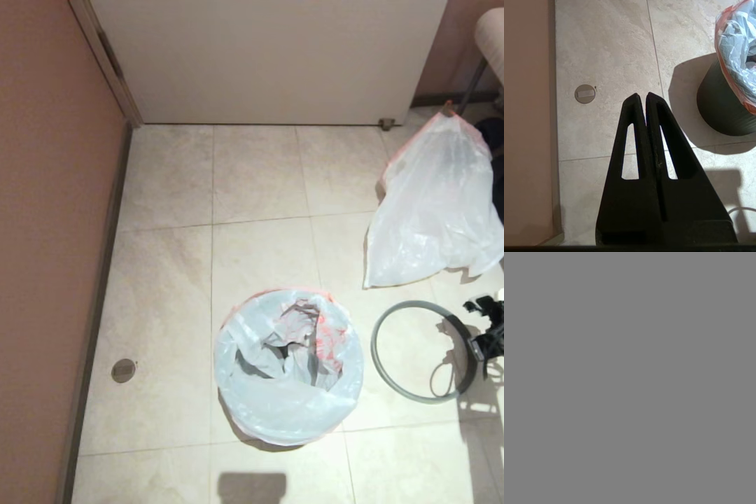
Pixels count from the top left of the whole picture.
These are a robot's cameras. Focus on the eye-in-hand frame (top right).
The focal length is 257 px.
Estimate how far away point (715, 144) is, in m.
0.69
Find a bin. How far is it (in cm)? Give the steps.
Pixel: (722, 106)
Opposite edges: (701, 82), (754, 132)
Apparent size = √((754 - 701)² + (132 - 82)²) = 73 px
Real size ≈ 17.6 cm
Depth = focal length × real size / apparent size = 257 × 17.6 / 73 = 62.0 cm
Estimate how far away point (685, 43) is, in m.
0.81
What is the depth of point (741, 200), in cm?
63.6
